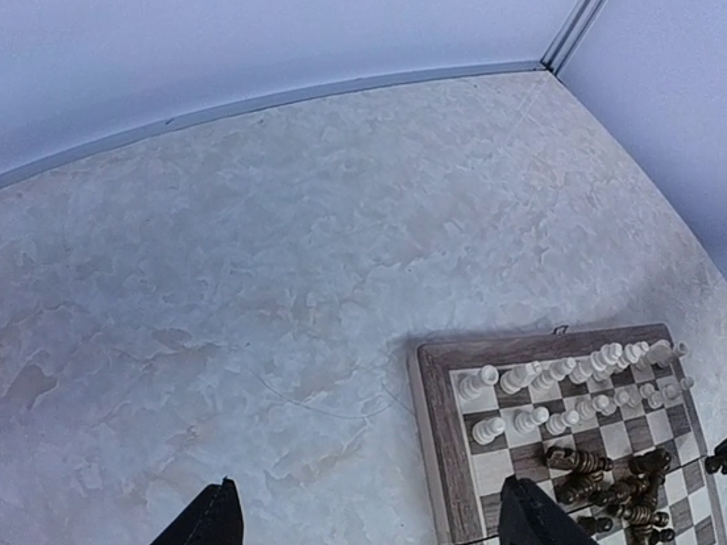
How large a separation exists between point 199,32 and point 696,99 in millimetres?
673

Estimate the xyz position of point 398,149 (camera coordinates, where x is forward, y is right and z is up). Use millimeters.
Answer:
(466, 36, 126)

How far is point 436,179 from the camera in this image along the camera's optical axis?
0.458m

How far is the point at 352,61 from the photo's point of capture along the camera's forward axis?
51.8cm

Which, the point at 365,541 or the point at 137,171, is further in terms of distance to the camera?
the point at 137,171

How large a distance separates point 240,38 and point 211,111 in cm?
8.2

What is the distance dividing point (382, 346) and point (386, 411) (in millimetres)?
50

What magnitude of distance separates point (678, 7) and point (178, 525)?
799 mm

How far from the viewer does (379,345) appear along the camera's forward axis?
34.8 cm

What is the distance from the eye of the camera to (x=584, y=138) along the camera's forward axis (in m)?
0.594

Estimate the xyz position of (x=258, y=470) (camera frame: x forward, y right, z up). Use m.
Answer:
(0.278, -0.068, -0.128)

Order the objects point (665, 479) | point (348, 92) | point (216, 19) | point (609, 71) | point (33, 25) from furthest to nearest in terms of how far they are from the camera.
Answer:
point (609, 71)
point (348, 92)
point (216, 19)
point (665, 479)
point (33, 25)

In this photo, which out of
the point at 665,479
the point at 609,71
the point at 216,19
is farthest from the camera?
the point at 609,71

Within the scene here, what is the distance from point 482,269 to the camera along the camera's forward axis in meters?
0.413

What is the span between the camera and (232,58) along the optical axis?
0.424m

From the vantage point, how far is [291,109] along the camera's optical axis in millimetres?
458

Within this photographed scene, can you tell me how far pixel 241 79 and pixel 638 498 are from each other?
54.0 centimetres

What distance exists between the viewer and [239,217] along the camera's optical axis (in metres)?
0.374

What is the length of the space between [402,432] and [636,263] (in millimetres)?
361

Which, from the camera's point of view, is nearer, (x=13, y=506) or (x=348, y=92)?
(x=13, y=506)

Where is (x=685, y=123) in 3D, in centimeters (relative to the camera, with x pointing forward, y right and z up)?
(57.2, 49.4, 23.1)

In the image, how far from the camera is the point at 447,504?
0.273 metres

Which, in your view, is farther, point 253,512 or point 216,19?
point 216,19
